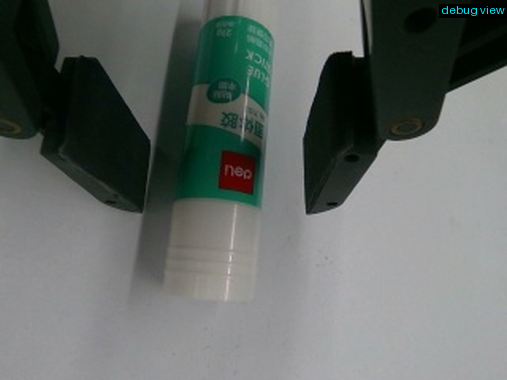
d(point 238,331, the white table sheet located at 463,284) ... 11.8 centimetres
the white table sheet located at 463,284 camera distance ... 16.6 centimetres
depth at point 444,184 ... 17.2 centimetres
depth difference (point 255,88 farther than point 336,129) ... 3.1 centimetres
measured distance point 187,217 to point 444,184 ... 13.9 centimetres
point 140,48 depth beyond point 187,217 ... 2.4 centimetres
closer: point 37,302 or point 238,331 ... Point 37,302
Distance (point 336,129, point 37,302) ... 8.7 centimetres
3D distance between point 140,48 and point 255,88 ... 4.4 centimetres
